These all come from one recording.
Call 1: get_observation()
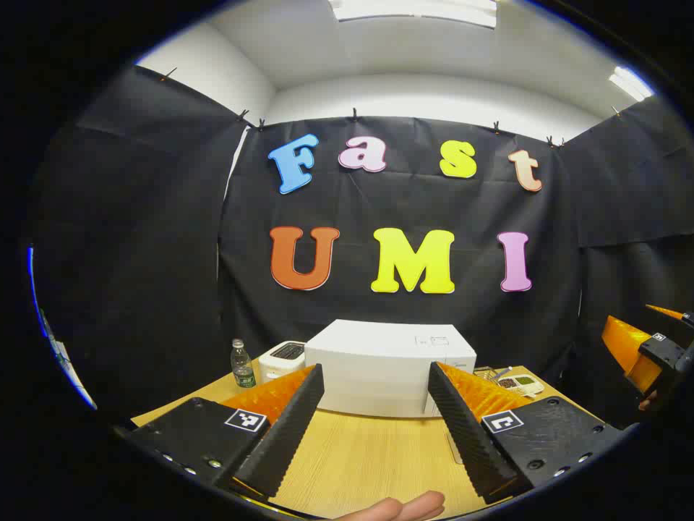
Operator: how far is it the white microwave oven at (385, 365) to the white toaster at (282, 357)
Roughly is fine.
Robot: Close to 28 cm.
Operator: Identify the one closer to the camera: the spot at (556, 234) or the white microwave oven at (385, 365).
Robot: The white microwave oven at (385, 365) is closer.
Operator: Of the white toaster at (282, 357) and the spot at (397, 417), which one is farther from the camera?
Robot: The white toaster at (282, 357) is the farther one.
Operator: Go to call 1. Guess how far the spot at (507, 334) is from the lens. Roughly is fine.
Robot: Maybe 74 cm.
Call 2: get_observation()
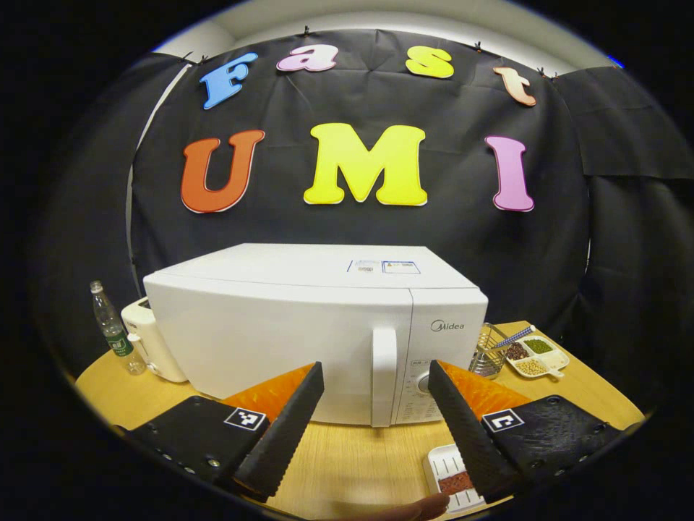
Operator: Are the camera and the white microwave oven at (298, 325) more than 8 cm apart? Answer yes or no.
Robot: Yes.
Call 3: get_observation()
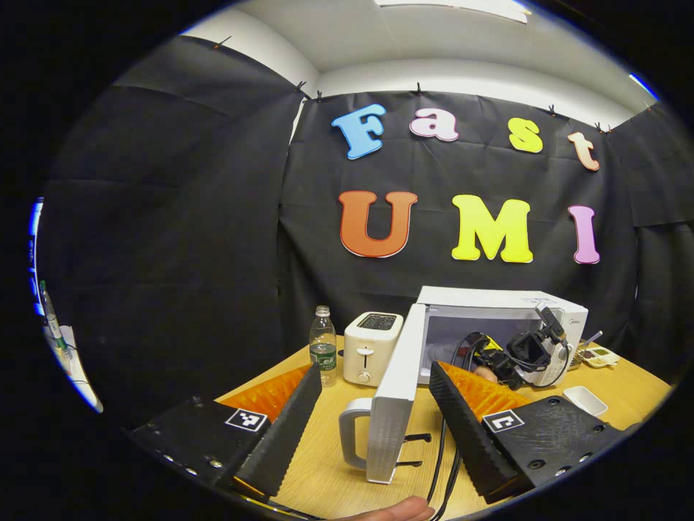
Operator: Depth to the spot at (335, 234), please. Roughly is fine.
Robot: Approximately 88 cm.
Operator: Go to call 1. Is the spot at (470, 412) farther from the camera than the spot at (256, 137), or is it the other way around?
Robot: It would be the spot at (256, 137).
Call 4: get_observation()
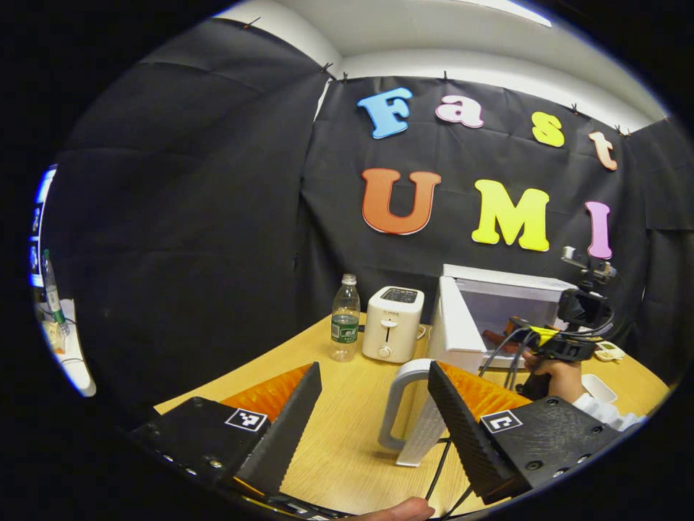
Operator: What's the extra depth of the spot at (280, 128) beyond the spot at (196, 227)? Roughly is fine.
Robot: Roughly 14 cm.
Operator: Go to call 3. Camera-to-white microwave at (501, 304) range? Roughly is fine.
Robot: It's 38 cm away.
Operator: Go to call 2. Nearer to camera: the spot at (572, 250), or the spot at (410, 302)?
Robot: The spot at (410, 302) is nearer the lens.
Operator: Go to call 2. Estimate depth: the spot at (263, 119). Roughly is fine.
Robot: The spot at (263, 119) sits about 56 cm away.
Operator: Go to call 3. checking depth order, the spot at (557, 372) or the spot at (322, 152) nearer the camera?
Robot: Going with the spot at (557, 372).
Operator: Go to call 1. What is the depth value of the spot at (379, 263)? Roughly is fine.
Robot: Around 90 cm.
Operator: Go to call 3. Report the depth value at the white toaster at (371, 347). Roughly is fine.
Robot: Estimated at 44 cm.
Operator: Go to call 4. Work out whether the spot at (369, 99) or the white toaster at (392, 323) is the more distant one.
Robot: The spot at (369, 99) is further.
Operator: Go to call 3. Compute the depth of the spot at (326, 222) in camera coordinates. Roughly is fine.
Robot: Maybe 88 cm.
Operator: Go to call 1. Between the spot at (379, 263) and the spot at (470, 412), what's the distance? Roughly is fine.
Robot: They're about 83 cm apart.
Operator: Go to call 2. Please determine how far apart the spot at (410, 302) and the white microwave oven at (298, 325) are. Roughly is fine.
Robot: About 9 cm apart.
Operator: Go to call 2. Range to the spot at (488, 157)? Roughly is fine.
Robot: I'd say 54 cm.
